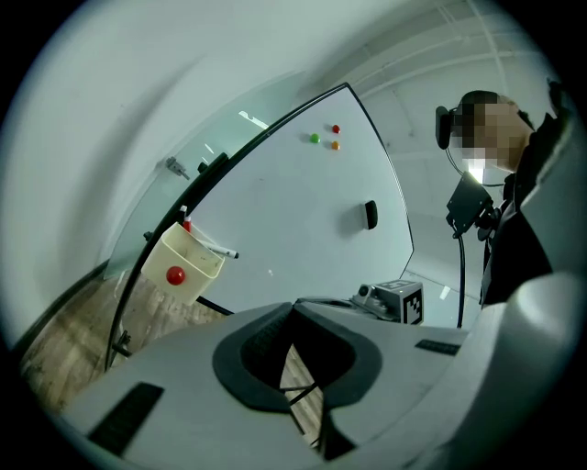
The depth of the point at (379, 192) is 53 cm.
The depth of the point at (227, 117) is 76 cm.
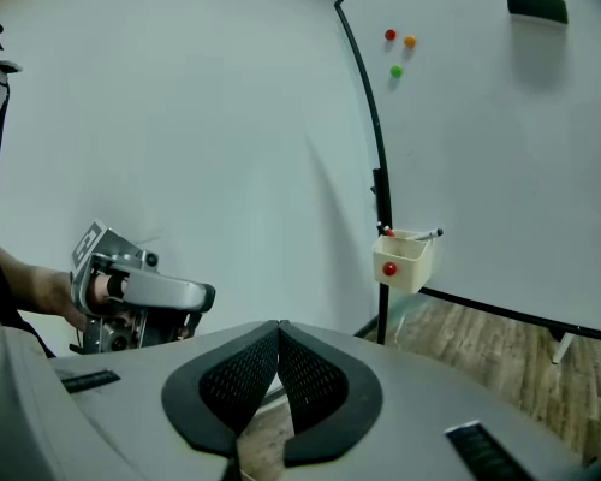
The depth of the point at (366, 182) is 109 cm.
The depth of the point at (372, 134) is 104 cm.
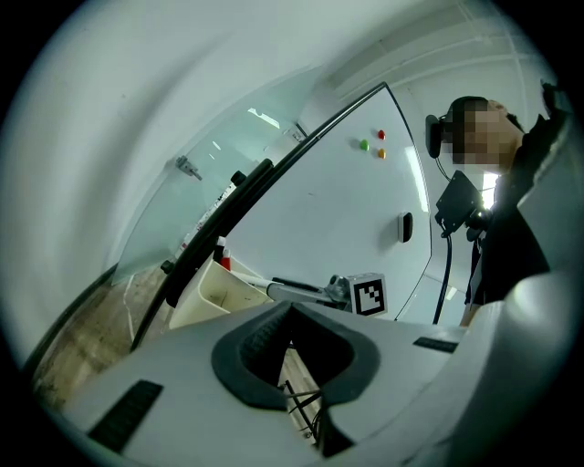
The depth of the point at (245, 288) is 20 cm.
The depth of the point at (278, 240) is 26 cm.
